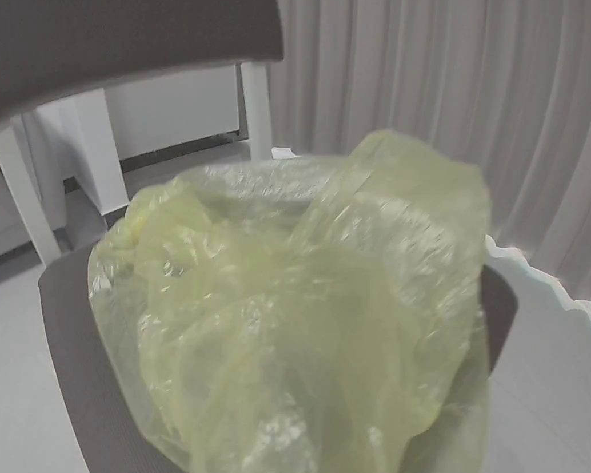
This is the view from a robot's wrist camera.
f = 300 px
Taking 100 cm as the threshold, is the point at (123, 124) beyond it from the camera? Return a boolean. True
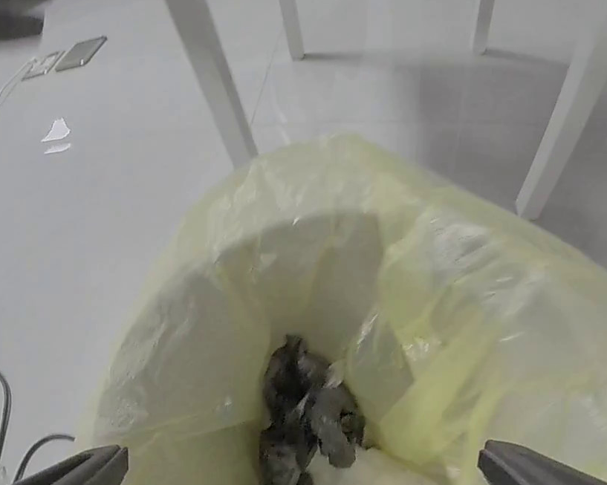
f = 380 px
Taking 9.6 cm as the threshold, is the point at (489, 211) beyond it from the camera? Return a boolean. True
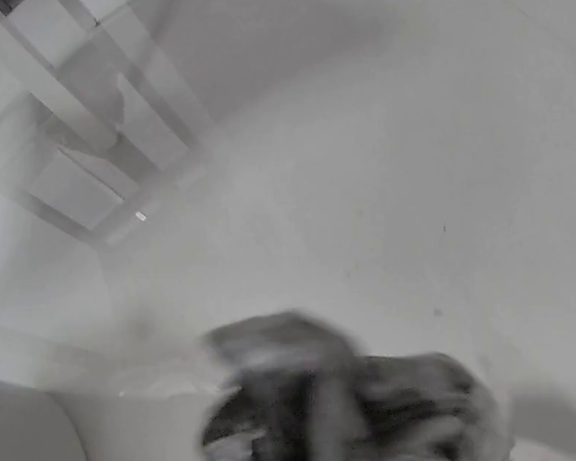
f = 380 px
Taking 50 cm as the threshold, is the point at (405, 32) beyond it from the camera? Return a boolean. False
